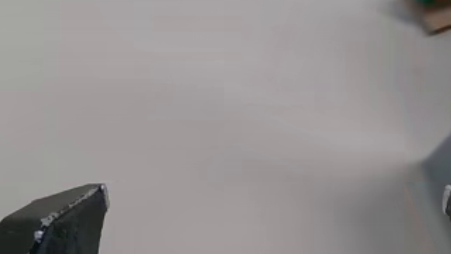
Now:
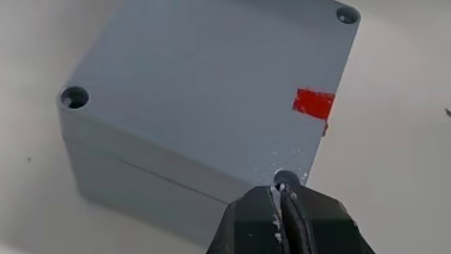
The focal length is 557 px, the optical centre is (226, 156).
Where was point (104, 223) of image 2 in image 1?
out of view
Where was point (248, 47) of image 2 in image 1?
out of view
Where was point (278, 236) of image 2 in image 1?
on the gripper
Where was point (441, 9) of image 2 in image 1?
out of view
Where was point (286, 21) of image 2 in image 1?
out of view
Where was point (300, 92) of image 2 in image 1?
out of view
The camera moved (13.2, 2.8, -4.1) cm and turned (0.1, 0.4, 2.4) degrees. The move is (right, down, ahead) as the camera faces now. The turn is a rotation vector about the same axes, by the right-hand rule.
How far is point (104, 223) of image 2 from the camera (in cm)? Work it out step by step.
Match in image 1: out of view, so can't triangulate
Estimated depth ≈ 19.0 cm
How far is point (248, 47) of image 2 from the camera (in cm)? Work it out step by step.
Match in image 1: out of view, so can't triangulate
Estimated depth ≈ 16.9 cm
